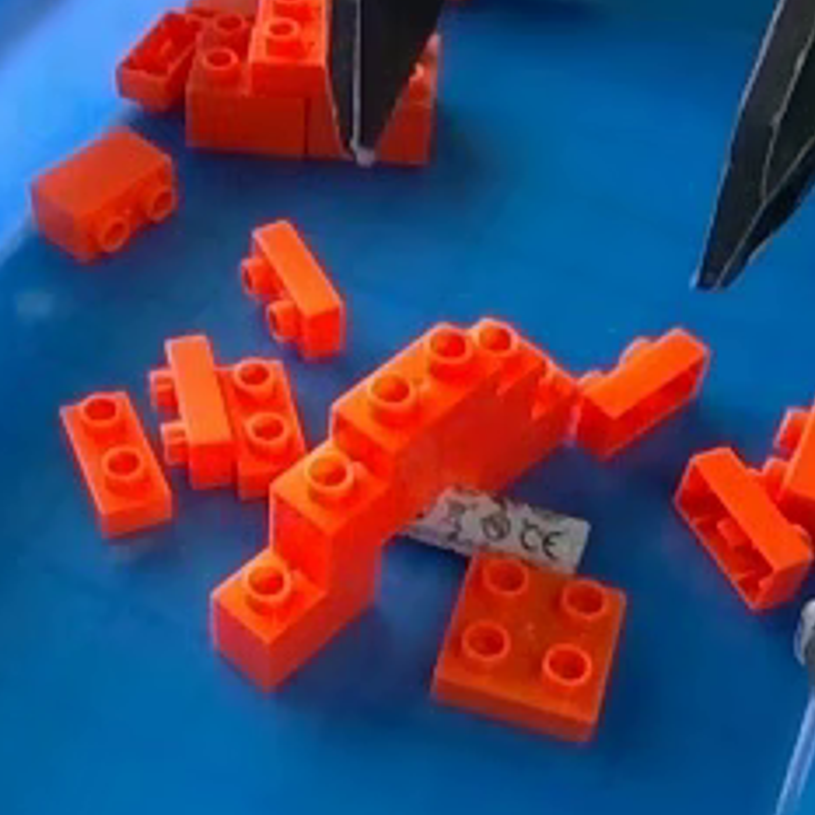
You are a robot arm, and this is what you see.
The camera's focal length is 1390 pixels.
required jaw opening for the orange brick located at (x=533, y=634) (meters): 0.030
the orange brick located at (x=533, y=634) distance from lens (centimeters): 25.6
